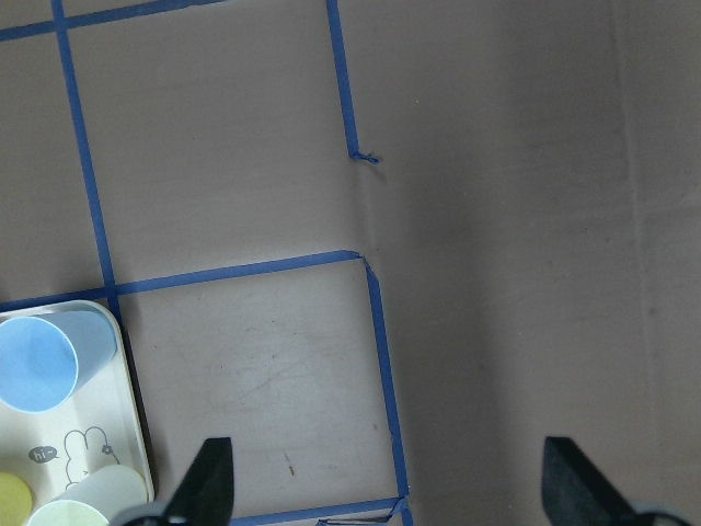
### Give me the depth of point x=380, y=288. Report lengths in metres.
0.46 m.

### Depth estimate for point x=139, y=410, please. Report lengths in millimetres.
480 mm.

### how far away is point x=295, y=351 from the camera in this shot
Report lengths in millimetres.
469 mm.

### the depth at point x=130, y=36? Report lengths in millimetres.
445 mm.

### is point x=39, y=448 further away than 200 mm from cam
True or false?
True.

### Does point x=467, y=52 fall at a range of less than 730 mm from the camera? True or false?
True.

